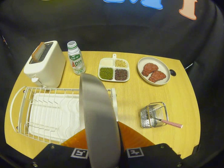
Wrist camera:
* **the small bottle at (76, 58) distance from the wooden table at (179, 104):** 558mm.
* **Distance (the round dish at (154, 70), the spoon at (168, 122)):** 344mm.
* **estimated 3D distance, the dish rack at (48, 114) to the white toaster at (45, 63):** 238mm.
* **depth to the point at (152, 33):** 526mm.
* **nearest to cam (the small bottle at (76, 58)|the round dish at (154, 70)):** The small bottle.
